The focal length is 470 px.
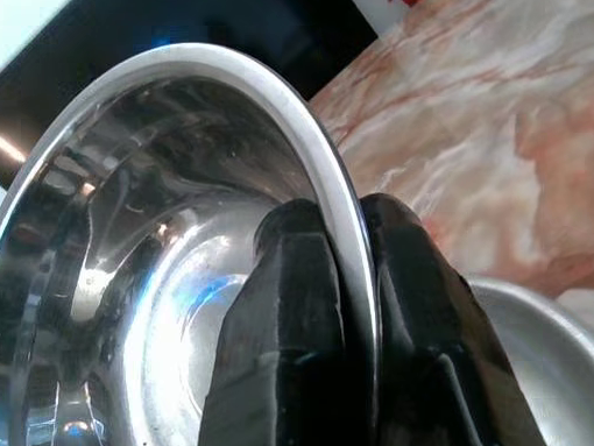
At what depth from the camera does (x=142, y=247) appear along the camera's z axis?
156 millimetres

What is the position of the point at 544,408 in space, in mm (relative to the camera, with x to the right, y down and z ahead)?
(92, 69, 167)

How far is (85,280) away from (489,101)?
0.35m

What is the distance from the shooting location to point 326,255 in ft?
0.22

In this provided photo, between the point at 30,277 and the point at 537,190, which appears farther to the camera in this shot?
the point at 537,190

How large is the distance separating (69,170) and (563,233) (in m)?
0.23

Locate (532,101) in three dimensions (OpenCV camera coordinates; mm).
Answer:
(176, -90, 338)

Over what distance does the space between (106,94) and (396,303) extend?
0.322ft

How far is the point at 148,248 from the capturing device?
0.510ft

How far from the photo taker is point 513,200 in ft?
0.92

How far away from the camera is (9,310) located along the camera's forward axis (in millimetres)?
149

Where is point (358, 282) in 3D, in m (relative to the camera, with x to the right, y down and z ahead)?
(0.009, 0.009, 0.067)

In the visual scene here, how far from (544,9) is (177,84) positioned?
0.45m

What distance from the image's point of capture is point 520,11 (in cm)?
47.4

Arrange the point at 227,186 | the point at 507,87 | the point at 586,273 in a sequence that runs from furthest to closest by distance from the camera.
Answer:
the point at 507,87 > the point at 586,273 > the point at 227,186

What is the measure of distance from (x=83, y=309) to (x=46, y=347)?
0.052 feet

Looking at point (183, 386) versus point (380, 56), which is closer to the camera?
point (183, 386)

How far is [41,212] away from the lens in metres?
0.15

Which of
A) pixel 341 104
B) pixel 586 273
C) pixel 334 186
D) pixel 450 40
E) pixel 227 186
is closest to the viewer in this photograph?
pixel 334 186

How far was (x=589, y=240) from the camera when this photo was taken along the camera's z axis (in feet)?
0.73

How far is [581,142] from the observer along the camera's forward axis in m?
0.27

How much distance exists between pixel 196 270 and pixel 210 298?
0.036ft

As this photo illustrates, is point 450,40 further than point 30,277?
Yes
